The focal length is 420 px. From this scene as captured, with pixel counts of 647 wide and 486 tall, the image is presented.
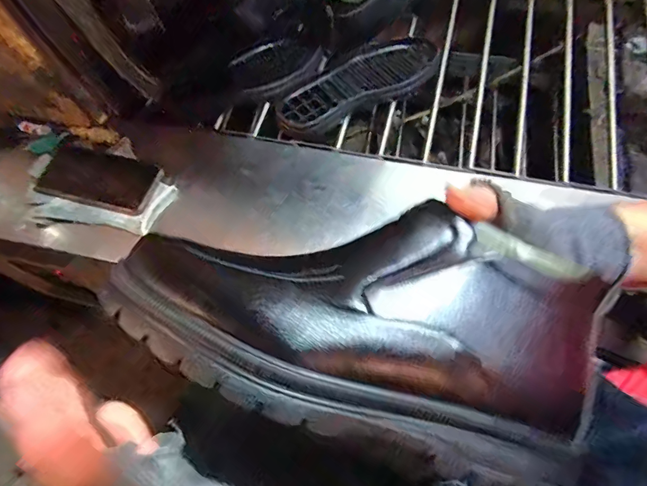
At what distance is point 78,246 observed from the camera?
53.8cm

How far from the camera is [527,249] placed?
26.1cm

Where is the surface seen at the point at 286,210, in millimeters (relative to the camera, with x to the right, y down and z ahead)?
(-48, -42, 548)

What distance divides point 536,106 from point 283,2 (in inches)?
22.88

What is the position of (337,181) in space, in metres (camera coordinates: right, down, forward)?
(0.019, -0.084, 0.570)

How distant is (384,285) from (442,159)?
42.49 inches

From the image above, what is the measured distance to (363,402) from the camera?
0.216 metres

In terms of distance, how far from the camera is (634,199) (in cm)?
52.1

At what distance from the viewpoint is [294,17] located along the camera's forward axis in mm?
697

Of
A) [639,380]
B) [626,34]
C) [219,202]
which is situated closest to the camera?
[639,380]

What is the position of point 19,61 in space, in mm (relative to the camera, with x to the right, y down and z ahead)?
(-375, -224, 514)

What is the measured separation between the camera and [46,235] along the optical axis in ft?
1.780

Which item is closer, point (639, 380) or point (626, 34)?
point (639, 380)

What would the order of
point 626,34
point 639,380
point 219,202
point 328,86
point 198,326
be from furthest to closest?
point 626,34, point 328,86, point 219,202, point 639,380, point 198,326

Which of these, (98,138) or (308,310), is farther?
(98,138)

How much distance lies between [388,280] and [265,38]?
2.013ft

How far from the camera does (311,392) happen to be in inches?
8.27

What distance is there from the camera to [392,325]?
22.7cm

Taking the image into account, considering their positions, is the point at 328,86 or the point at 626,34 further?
the point at 626,34

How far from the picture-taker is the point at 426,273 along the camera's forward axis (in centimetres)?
24.4

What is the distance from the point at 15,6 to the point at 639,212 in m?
0.641

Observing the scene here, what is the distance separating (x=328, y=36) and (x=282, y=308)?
591 mm

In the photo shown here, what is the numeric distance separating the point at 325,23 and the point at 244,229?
0.388m
